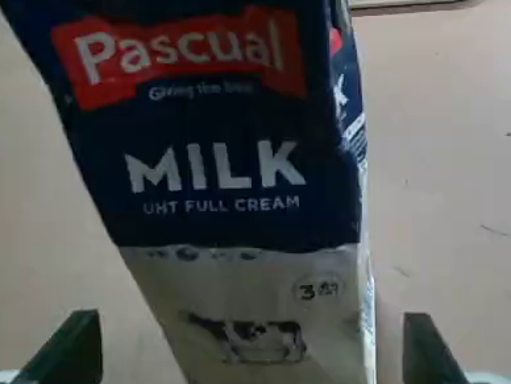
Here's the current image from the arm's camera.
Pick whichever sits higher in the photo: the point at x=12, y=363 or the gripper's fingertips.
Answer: the gripper's fingertips
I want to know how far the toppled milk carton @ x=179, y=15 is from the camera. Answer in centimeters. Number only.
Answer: 9.8
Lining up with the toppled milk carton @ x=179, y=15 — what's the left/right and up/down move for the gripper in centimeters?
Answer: left by 1.2 / up by 8.5
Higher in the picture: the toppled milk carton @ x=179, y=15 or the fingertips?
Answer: the toppled milk carton @ x=179, y=15
